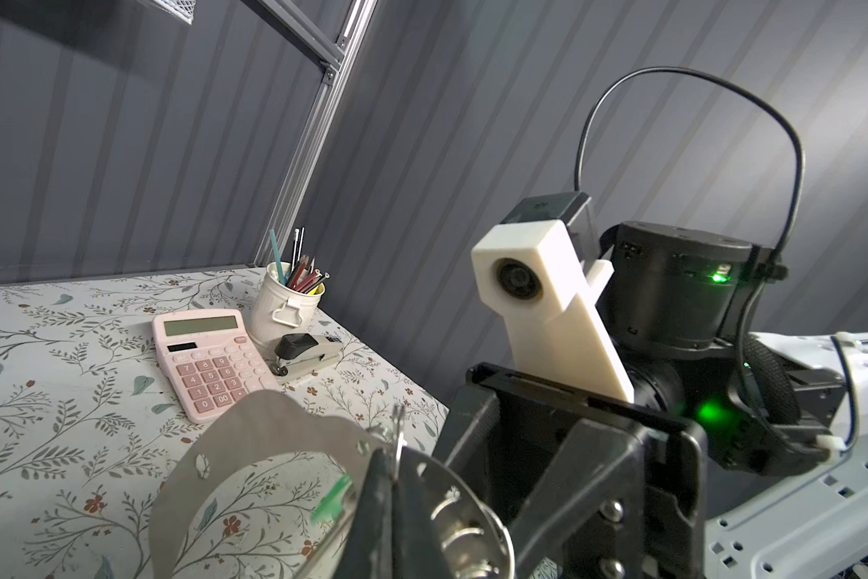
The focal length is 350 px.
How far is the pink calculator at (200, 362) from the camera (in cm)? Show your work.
Physical size ≈ 11.3 cm
Opposite edges: (169, 379), (248, 337)
Apparent size = √((248 - 169)² + (379 - 337)²) = 89 px
Depth = focal length × physical size / apparent size = 350 × 11.3 / 89 = 44.4 cm
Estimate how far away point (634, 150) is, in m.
0.555
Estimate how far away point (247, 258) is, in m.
0.798
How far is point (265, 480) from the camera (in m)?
0.357
